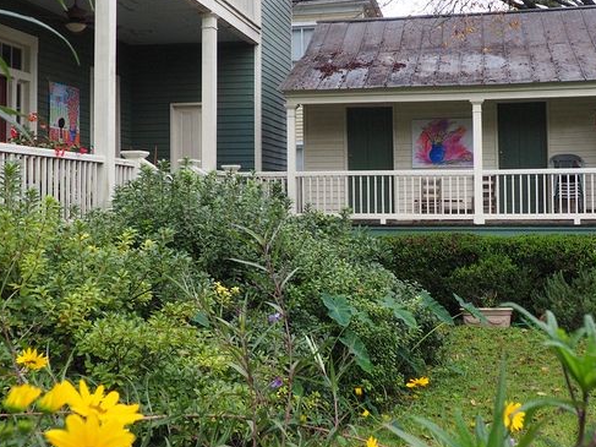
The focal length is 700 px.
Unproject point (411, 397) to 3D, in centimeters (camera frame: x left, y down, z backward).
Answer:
(-93, 141, -575)

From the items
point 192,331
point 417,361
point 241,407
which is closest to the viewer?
point 241,407

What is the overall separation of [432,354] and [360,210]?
6.79 m

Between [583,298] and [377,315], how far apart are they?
16.1 ft

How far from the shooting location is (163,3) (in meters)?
11.5

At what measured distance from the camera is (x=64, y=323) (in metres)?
3.32

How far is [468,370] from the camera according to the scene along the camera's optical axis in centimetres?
688

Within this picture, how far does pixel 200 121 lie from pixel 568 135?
7864mm

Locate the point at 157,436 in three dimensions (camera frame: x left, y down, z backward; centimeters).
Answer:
(56, 85, -287)

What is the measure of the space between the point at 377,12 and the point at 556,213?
14363 mm

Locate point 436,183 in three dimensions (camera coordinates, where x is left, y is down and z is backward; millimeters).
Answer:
(-2724, -800, -13619)

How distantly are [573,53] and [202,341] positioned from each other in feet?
40.3

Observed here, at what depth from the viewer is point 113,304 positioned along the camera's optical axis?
3707 mm

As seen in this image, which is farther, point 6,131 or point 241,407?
point 6,131

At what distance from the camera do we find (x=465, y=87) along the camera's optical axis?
1291cm

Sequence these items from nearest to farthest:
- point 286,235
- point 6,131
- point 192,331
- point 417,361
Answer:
point 192,331 → point 286,235 → point 417,361 → point 6,131

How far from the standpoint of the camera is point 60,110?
1239 centimetres

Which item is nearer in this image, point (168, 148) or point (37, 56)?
point (37, 56)

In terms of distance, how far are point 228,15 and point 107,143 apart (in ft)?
15.6

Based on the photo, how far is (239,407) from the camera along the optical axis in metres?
2.76

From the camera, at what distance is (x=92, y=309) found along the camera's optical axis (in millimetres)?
3469

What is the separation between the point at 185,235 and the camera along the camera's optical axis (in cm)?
571

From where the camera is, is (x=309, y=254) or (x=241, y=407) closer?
(x=241, y=407)
